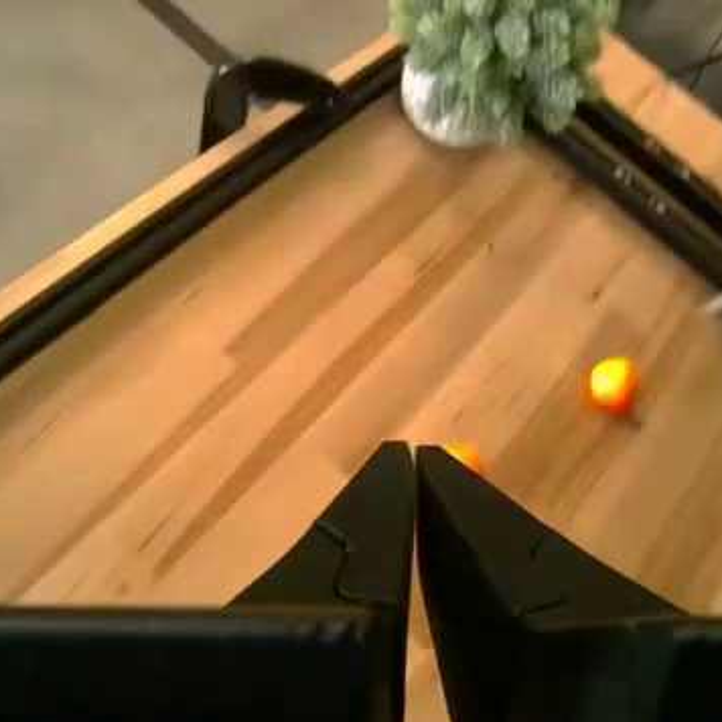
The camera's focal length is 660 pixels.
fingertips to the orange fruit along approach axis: 32 cm
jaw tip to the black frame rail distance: 32 cm
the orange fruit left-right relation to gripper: right
